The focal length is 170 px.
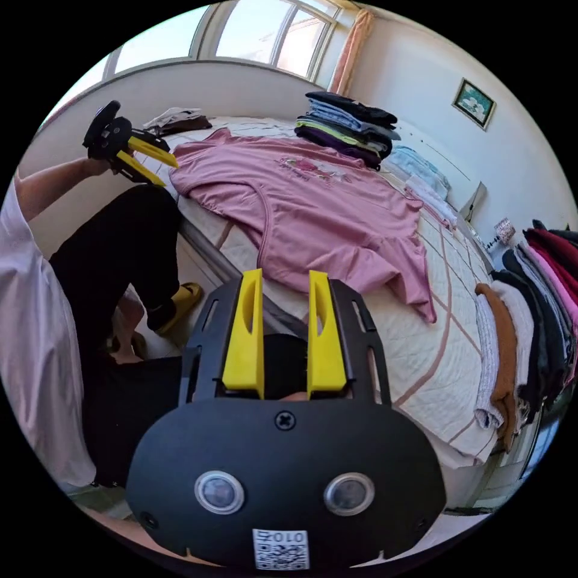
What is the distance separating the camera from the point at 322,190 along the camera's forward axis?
286mm

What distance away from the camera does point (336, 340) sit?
0.246 feet

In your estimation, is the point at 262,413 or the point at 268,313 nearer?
the point at 262,413

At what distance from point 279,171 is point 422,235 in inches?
15.02

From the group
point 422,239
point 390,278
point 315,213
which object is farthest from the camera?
point 422,239

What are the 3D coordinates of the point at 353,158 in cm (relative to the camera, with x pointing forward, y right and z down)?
(49.7, 24.7, -52.8)

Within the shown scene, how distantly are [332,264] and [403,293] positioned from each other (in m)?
0.108

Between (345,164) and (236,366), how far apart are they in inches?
24.31

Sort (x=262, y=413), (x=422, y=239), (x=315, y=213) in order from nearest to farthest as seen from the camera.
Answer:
1. (x=262, y=413)
2. (x=315, y=213)
3. (x=422, y=239)

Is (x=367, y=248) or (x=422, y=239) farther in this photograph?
(x=422, y=239)

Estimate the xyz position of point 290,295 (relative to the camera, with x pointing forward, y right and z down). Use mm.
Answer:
(229, 1, 0)

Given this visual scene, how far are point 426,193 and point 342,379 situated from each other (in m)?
0.882

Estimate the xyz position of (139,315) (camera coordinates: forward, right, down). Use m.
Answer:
(0.423, -0.492, 0.064)

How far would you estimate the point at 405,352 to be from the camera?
0.187 meters

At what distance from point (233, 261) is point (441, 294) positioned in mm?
368

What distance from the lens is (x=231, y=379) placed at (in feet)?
0.198

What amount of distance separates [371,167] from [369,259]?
705 mm

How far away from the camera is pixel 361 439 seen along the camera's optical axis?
39 millimetres

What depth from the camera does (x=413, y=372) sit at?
0.598ft

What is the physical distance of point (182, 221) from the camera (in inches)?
12.14

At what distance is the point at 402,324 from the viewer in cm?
19.5

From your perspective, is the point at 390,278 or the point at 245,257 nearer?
the point at 390,278

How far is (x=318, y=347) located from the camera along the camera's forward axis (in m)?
0.072
